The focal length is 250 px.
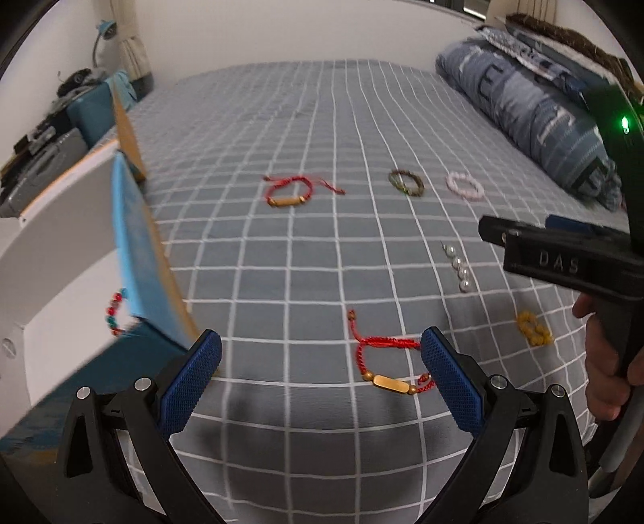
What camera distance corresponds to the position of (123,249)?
0.362 feet

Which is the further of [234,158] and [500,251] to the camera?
[234,158]

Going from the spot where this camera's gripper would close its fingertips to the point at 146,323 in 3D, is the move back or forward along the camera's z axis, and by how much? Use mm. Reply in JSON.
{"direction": "back", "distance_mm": 38}

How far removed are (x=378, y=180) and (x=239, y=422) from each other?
336mm

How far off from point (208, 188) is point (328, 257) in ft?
0.720

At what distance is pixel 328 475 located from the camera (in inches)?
4.99

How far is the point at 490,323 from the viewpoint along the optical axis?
0.202 m

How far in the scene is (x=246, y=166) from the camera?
0.366m

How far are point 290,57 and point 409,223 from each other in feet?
3.479

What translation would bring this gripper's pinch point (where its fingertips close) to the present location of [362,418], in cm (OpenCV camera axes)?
(3.1, 7.8, 2.4)

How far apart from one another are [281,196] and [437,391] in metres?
0.281

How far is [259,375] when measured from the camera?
0.587 feet

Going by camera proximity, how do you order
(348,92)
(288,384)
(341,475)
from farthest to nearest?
(348,92) > (288,384) > (341,475)

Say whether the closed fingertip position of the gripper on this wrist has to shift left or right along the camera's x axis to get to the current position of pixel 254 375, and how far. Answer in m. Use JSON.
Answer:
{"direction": "left", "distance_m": 0.052}

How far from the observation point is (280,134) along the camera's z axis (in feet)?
1.479

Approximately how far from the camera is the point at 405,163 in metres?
0.376

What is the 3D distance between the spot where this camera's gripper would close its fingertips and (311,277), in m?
0.107

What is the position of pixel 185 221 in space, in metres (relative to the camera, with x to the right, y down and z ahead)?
(-0.173, -0.056, 0.282)

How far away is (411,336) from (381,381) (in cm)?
5.0

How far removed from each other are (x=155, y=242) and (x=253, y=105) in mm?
581

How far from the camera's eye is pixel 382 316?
0.210 metres

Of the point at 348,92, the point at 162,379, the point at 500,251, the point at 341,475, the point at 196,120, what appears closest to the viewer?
the point at 162,379

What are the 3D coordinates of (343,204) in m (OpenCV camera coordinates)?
(0.028, -0.074, 0.299)

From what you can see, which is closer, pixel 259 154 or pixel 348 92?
pixel 259 154

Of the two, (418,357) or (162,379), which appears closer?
(162,379)

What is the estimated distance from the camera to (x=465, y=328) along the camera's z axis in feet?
0.658

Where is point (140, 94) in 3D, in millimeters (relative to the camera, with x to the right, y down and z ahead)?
(-922, -869, 781)
